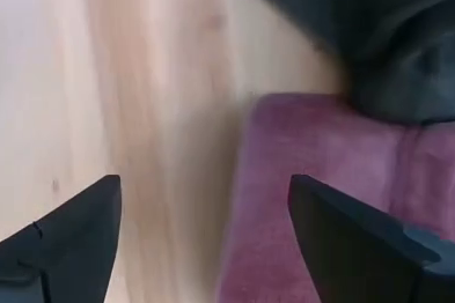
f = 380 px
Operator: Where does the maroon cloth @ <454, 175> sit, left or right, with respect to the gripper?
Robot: right
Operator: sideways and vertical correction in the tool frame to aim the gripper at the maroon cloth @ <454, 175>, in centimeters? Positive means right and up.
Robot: (12.4, -2.7)
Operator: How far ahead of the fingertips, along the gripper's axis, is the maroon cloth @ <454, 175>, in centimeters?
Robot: 6.8
